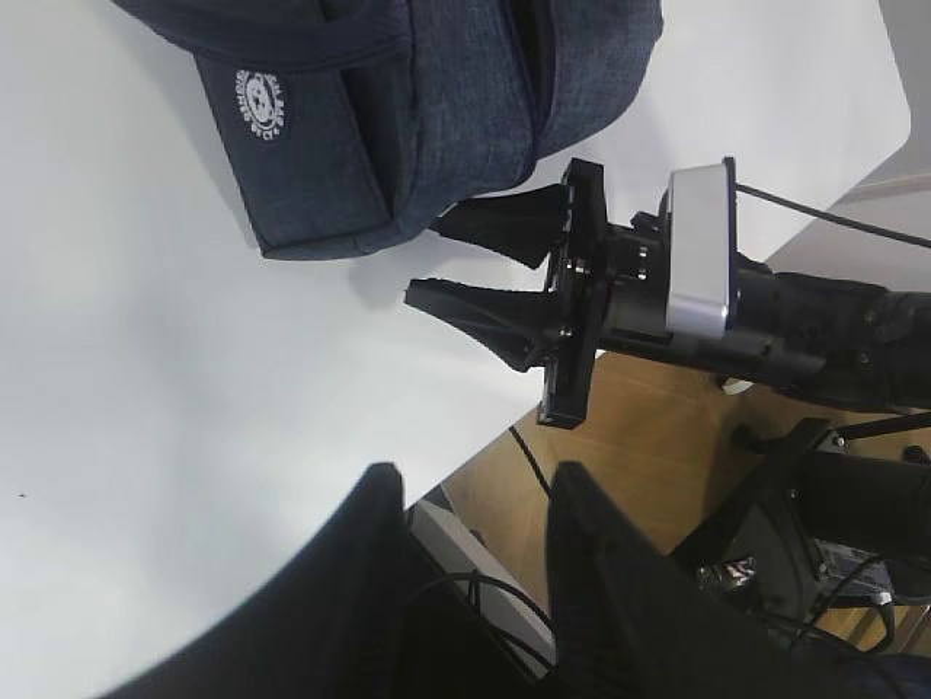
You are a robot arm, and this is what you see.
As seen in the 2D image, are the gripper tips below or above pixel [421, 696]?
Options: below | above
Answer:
above
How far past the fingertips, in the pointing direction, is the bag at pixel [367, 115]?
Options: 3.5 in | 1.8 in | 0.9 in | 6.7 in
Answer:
6.7 in
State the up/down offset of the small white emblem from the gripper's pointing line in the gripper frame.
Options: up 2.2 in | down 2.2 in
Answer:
up 2.2 in
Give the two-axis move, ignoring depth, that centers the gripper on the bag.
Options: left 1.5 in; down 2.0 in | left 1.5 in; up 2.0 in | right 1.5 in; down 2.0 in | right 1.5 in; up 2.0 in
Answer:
left 1.5 in; up 2.0 in
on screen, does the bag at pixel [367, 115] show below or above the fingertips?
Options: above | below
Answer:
above
